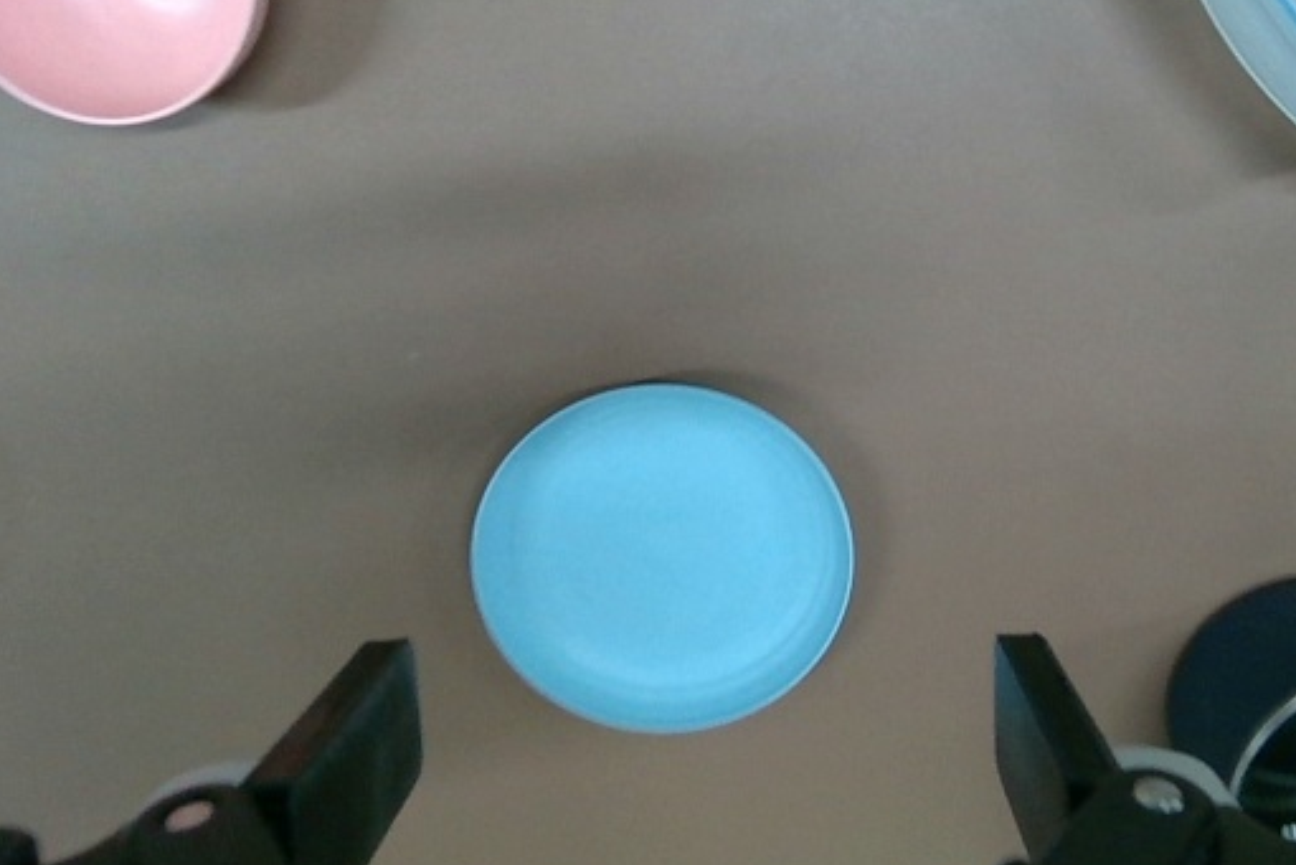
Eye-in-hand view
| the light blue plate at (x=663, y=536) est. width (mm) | 201 |
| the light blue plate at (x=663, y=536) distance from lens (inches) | 20.9 |
